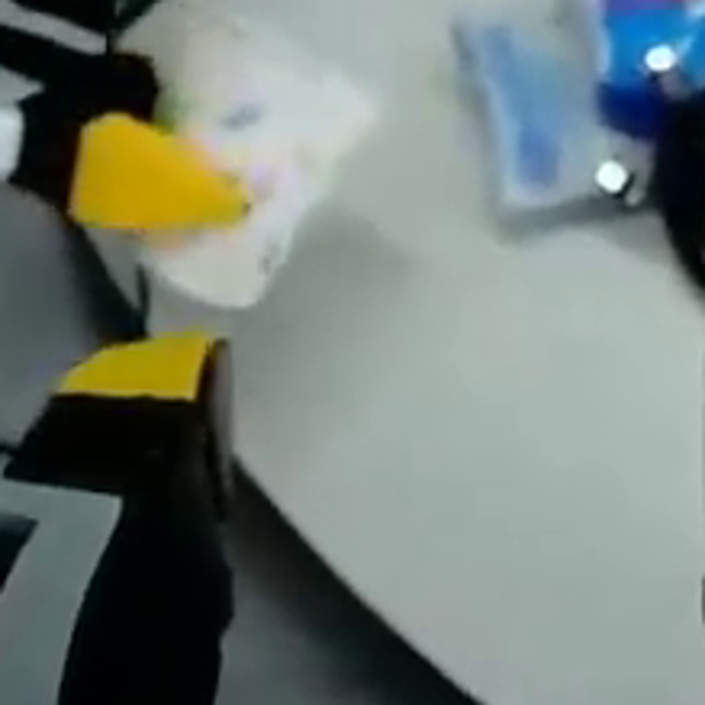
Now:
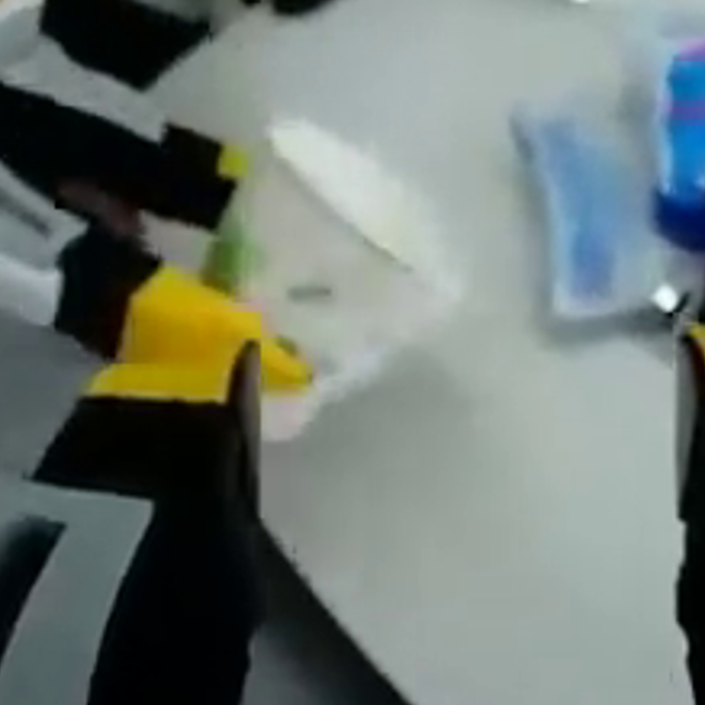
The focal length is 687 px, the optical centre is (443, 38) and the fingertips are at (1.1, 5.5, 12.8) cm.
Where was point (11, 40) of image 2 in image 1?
out of view
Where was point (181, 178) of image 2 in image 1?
[130, 83]
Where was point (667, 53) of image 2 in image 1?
out of view
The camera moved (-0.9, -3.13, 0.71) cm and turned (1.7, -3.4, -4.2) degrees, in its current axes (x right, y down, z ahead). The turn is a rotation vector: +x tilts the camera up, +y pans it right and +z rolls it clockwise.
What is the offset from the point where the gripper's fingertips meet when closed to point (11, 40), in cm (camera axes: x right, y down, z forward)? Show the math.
In image 1: out of view, so can't triangulate
Estimated depth ≈ 18.0 cm
Right of the camera ≈ -13.2 cm
Down from the camera ≈ 0.1 cm
Offset = (right, down, depth) - fingertips = (-13.2, 0.1, 18.0) - (1.1, 5.5, 12.8) = (-14.3, -5.4, 5.2) cm
If I closed now, would that point be between the fingertips? no
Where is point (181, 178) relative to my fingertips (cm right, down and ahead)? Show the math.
In image 1: (130, 83)
Lens distortion: too large to triangulate
Estimated depth ≈ 20.9 cm
Right of the camera ≈ -8.5 cm
Down from the camera ≈ 4.6 cm
Offset = (right, down, depth) - fingertips = (-8.5, 4.6, 20.9) - (1.1, 5.5, 12.8) = (-9.6, -0.9, 8.1) cm
If I closed now, would that point be between the fingertips? no
